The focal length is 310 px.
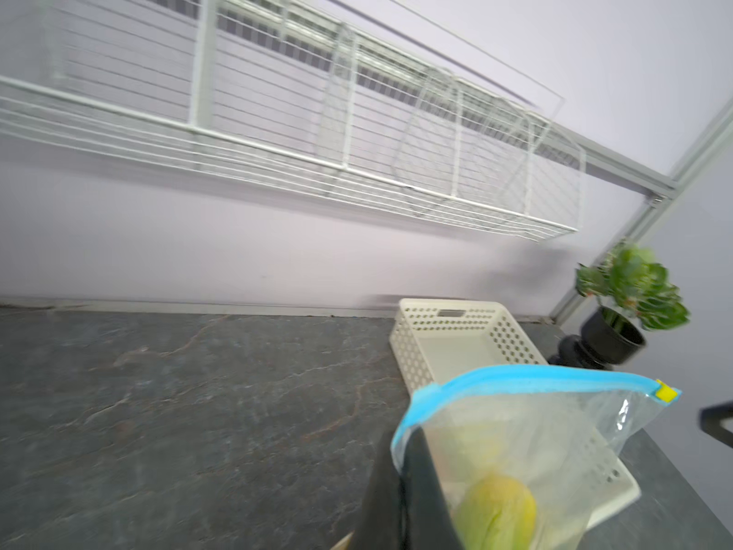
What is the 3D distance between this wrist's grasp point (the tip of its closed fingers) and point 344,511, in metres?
0.324

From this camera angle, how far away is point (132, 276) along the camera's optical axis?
463 mm

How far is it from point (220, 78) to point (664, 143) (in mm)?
781

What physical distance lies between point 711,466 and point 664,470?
87 mm

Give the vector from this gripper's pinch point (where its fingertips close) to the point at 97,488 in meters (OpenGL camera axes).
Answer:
(-0.256, -0.136, -0.218)

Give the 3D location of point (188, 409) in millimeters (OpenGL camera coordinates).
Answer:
(-206, -146, -384)

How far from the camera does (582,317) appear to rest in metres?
0.768

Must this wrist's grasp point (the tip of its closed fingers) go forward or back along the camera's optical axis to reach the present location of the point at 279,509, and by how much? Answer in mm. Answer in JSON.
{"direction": "forward", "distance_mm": 241}

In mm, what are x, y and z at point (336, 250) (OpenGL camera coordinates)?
(-46, 39, -528)

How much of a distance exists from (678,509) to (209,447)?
74.2cm

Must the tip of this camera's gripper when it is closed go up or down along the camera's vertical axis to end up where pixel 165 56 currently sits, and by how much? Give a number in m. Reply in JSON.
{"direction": "up", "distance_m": 0.253}

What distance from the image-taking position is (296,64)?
0.351 m

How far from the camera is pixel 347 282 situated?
0.575m

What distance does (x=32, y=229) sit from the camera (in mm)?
400

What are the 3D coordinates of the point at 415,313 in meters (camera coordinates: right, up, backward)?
(0.088, -0.063, -0.535)

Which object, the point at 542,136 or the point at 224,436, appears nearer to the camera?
the point at 224,436

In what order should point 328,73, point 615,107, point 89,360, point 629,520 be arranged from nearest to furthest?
point 328,73 < point 89,360 < point 629,520 < point 615,107

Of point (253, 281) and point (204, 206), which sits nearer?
point (204, 206)

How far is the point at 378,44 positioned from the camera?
13.38 inches

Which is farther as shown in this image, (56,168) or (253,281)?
(253,281)

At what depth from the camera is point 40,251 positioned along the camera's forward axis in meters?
0.417

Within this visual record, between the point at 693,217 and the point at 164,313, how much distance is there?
1002 millimetres

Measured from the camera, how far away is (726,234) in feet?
1.786

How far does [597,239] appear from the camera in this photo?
697 mm

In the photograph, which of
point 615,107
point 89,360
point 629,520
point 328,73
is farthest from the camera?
point 615,107

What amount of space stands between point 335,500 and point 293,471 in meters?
0.056

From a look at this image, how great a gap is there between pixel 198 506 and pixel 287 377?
0.158 metres
